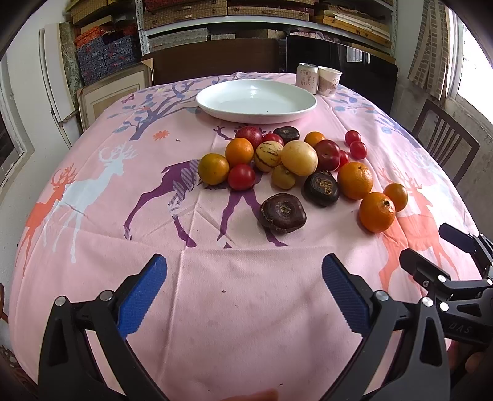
Q1. Find the paper cup in the camera frame (x right, y down, z forward) and report its coordinates in inches.
A1. (9.4, -13.8, 15.9)

